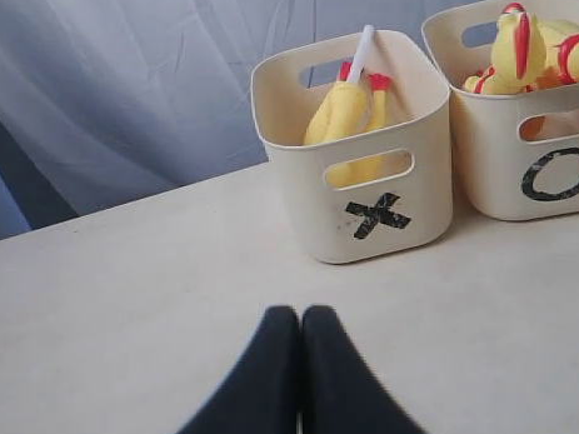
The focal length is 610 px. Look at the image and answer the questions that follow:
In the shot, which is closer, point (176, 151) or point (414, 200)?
point (414, 200)

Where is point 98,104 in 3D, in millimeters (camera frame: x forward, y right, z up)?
(926, -288, 170)

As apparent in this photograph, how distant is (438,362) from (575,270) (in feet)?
0.50

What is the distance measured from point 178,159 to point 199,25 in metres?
0.24

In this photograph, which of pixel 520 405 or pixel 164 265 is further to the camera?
pixel 164 265

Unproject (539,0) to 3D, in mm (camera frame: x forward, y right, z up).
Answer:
(683, 281, 243)

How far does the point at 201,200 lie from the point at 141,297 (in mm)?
167

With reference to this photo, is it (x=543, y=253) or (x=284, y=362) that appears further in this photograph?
(x=543, y=253)

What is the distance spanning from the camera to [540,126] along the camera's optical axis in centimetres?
53.1

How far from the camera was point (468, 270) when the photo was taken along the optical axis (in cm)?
56.0

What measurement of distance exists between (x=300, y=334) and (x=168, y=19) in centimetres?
79.8

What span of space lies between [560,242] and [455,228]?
9.6 cm

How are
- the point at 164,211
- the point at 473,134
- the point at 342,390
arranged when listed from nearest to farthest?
the point at 342,390 < the point at 473,134 < the point at 164,211

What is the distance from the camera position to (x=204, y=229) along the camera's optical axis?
70.7 cm

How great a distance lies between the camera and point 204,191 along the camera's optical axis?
2.541ft

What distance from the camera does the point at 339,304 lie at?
561 mm

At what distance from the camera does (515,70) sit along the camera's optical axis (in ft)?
1.40

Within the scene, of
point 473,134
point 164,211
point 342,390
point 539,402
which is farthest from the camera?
point 164,211

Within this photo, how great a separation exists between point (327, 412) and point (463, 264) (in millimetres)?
510

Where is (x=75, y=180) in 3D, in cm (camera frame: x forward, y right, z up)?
(107.9, -37.3, 6.4)

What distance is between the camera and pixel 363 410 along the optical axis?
0.08m

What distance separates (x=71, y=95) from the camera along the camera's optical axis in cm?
92.1

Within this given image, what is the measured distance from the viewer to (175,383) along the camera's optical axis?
1.736 ft
